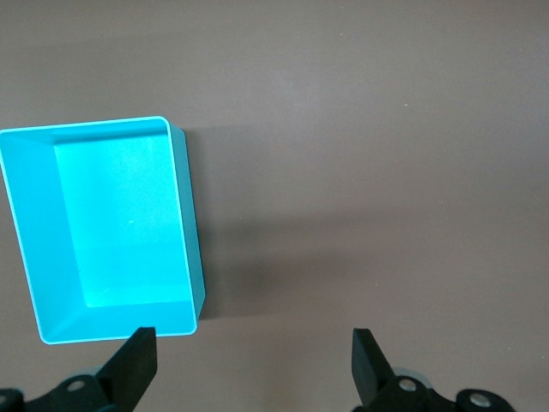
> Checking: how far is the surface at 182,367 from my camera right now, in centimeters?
Approximately 62.0 centimeters.
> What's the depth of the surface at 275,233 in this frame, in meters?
Approximately 0.570 meters.
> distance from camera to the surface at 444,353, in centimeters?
Approximately 60.8 centimeters.
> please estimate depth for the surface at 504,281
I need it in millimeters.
Approximately 581 millimeters.
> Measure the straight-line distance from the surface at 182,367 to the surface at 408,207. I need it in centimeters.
Approximately 50.4 centimeters.
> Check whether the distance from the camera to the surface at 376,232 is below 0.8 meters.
Yes.
